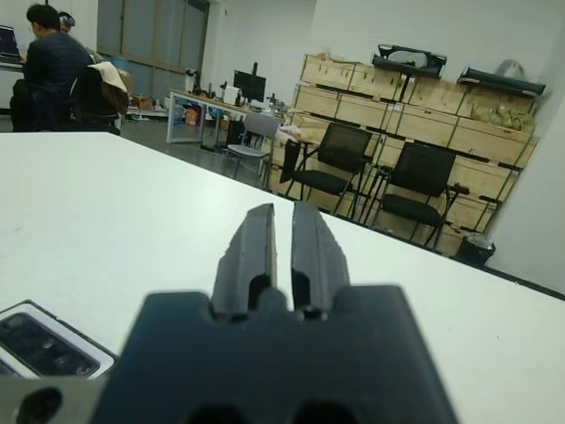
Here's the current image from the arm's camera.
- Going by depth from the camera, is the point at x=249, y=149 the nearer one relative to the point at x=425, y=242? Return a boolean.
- false
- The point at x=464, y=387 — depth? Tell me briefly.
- Somewhere near 1 foot.
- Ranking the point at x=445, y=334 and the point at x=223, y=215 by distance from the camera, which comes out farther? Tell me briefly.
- The point at x=223, y=215, I'd say.
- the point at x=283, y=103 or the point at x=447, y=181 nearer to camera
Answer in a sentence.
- The point at x=447, y=181 is nearer the lens.
